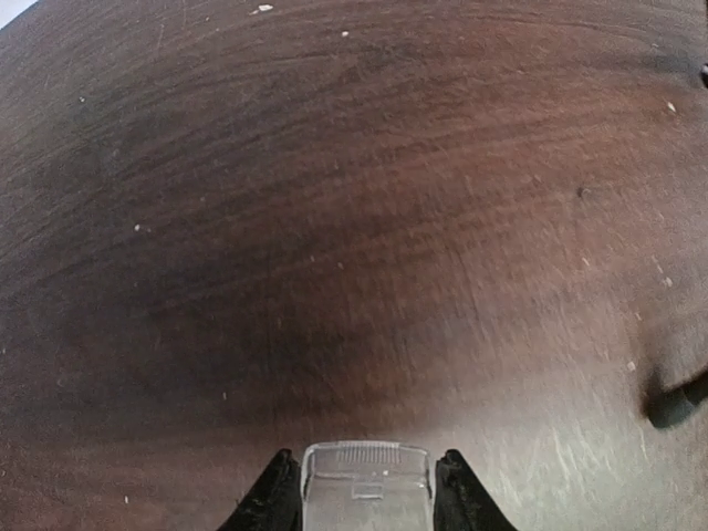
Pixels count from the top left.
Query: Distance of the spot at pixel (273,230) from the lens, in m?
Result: ~0.155 meters
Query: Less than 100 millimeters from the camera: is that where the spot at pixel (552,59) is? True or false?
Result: False
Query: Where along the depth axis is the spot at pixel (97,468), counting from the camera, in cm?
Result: ~14.3 centimeters
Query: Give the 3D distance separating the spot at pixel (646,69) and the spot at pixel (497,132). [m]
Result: ~0.132 meters
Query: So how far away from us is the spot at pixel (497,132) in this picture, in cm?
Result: ~15.8 centimeters
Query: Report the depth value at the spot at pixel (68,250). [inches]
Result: ~6.2 inches
